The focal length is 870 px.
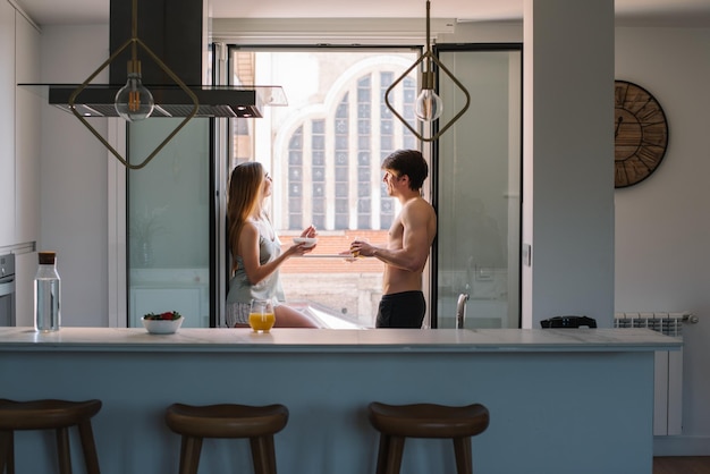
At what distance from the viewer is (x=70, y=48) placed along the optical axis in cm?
528

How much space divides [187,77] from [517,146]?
242cm

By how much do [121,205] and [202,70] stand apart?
1934 millimetres

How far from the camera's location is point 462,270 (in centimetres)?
530

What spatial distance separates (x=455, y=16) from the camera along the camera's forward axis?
5.20m

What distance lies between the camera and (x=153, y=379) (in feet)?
10.5

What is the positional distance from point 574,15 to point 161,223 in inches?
107

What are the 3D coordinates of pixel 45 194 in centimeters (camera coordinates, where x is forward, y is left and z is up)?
(529, 187, 26)

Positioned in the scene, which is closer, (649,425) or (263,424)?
(263,424)

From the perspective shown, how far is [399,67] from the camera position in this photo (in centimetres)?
1866

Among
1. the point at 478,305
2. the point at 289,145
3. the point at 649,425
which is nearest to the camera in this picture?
the point at 649,425

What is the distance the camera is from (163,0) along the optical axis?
3629 mm

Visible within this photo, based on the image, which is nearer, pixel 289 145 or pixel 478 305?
pixel 478 305

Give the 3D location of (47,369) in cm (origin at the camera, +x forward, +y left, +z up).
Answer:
(321, 113, -48)

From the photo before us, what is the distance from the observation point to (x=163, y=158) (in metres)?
5.38

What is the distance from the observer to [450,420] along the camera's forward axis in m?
2.79

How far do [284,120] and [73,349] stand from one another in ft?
53.9

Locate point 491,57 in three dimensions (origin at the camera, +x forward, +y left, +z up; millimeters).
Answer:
(5312, -830, 1092)

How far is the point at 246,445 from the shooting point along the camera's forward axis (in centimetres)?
319

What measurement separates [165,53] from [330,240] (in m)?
15.6

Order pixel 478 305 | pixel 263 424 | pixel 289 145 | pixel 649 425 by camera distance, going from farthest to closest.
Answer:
1. pixel 289 145
2. pixel 478 305
3. pixel 649 425
4. pixel 263 424

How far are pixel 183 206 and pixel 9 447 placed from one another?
2608 millimetres

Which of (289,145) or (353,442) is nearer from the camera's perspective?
(353,442)
